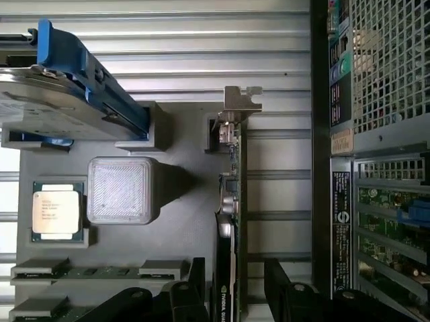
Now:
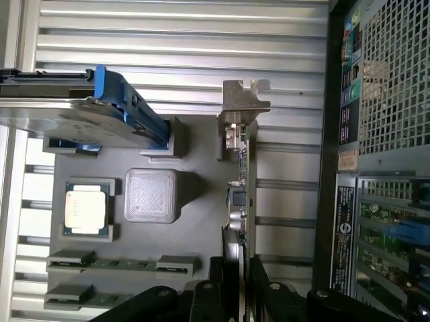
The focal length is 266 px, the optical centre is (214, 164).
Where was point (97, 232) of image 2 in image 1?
[70, 237]
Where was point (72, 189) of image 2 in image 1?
[40, 189]
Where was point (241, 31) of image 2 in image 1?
[220, 12]
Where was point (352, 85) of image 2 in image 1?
[341, 59]
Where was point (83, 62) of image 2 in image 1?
hidden
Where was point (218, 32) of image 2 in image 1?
[195, 14]
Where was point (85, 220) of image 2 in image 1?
[56, 224]
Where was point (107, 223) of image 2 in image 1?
[81, 227]
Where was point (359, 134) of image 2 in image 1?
[353, 111]
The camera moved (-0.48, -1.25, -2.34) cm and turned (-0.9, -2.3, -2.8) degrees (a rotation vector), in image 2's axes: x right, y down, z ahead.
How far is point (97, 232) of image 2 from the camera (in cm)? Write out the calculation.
In image 1: (70, 237)
Lens distortion: small
Corrected for the turn = (70, 237) rotated by (0.9, 2.3, 2.8) degrees = (81, 224)
Parallax in x = 81 - 97 = -16 px
Pixels from centre = 81 - 214 = -133 px
Depth = (focal length * move right - pixels from centre * move ahead) / parallax = (266 * (-0.48) - (-133) * (-2.34)) / (-16) = (-127.68 - 311.22) / (-16) = -438.9 / (-16) = 27.4 cm
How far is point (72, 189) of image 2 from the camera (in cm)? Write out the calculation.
In image 1: (40, 189)
Lens distortion: small
Corrected for the turn = (40, 189) rotated by (0.9, 2.3, 2.8) degrees = (54, 176)
Parallax in x = 54 - 72 = -18 px
Pixels from centre = 54 - 214 = -160 px
Depth = (focal length * move right - pixels from centre * move ahead) / parallax = (266 * (-0.48) - (-160) * (-2.34)) / (-18) = (-127.68 - 374.4) / (-18) = -502.08 / (-18) = 27.9 cm
